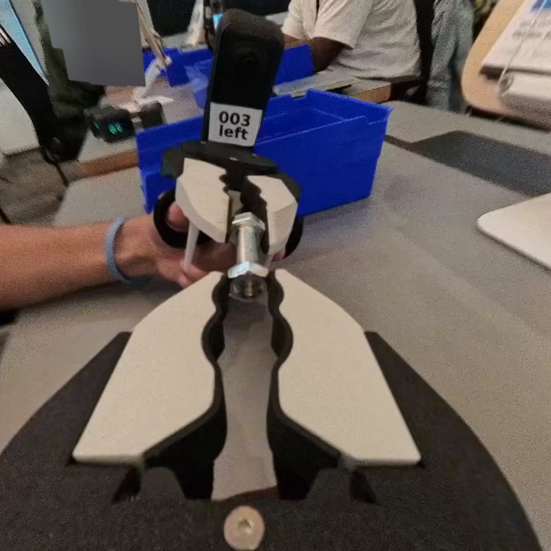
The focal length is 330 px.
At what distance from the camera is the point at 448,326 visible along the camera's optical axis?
26.7cm

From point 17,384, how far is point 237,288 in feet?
0.82

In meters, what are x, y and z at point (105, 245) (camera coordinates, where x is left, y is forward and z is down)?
(0.169, 0.313, -0.029)

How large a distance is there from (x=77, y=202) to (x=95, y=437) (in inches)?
24.95

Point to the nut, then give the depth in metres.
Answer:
[247, 271], 0.131 metres

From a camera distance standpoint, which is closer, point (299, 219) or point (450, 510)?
point (450, 510)

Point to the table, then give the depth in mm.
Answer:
[429,290], 302 mm

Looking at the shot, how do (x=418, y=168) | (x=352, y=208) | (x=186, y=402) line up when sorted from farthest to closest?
(x=418, y=168)
(x=352, y=208)
(x=186, y=402)

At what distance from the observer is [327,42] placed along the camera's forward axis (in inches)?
44.38

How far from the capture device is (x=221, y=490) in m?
0.18

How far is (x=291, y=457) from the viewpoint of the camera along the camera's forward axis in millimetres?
70

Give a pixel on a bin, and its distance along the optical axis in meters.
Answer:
(323, 154), 0.390 meters

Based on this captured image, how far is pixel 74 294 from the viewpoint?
0.35m

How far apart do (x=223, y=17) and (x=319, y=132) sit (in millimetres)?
171

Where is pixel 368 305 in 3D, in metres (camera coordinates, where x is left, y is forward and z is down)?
(-0.079, 0.294, 0.027)

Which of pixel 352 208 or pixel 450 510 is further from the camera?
pixel 352 208

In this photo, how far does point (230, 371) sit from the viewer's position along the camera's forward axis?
0.814 ft

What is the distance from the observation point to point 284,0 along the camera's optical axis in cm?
345.5

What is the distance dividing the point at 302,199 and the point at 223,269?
201 mm

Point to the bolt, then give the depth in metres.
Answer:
[245, 244], 0.149 metres

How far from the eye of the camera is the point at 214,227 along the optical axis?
0.496 ft
